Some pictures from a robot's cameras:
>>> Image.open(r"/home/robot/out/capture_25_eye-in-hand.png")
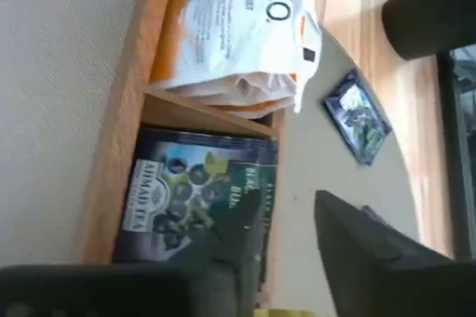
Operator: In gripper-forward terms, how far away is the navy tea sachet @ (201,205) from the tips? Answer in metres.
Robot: 0.024 metres
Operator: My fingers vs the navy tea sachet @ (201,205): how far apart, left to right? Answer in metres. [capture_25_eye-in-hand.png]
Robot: Left 0.039 metres
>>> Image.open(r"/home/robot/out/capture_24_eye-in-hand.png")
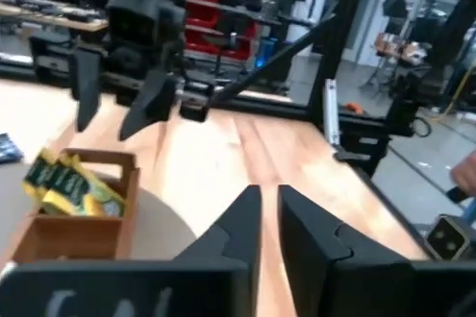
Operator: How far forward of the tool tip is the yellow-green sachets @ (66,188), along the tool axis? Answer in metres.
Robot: 0.136 metres
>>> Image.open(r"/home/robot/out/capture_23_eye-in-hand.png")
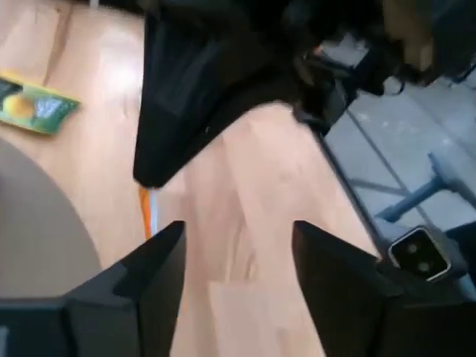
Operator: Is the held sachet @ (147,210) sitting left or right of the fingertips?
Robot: Left
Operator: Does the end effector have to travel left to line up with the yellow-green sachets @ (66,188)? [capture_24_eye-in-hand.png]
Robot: Yes
